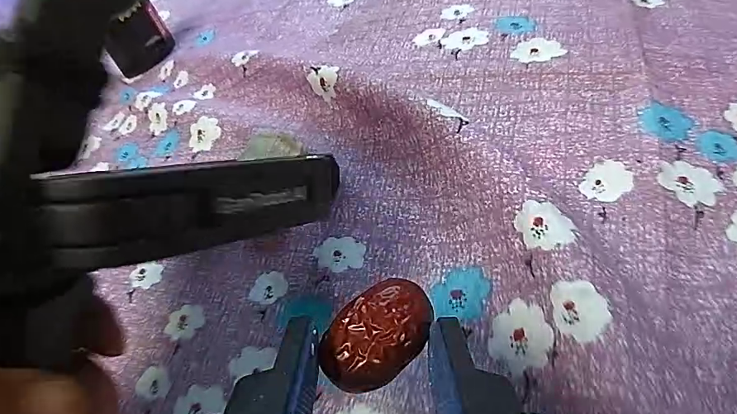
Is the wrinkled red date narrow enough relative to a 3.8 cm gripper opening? Yep.
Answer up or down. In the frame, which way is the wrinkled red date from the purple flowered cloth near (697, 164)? down
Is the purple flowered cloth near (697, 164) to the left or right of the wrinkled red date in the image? right
